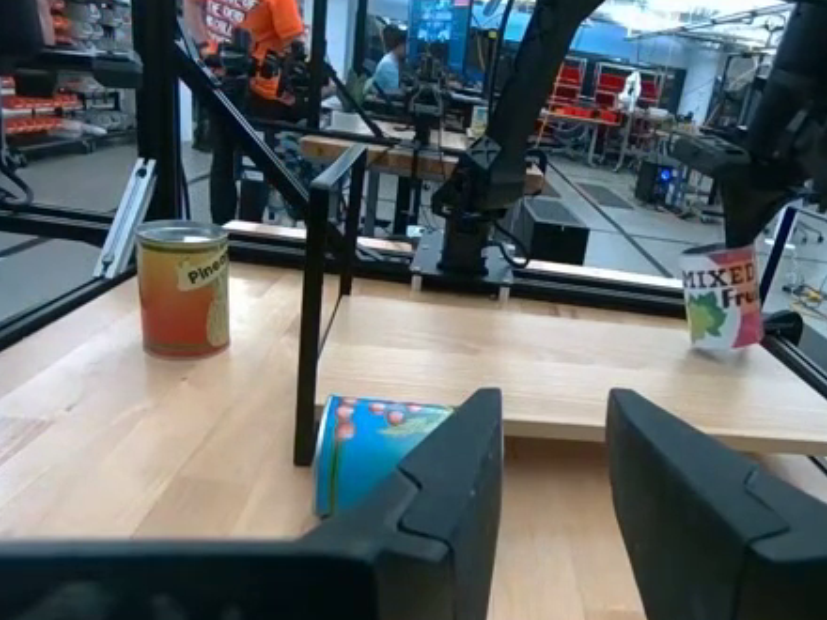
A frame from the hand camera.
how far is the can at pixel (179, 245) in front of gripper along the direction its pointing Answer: 0.352 m
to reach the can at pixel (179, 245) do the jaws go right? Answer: no
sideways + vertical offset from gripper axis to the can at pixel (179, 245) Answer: left: 0.256 m, down: 0.049 m
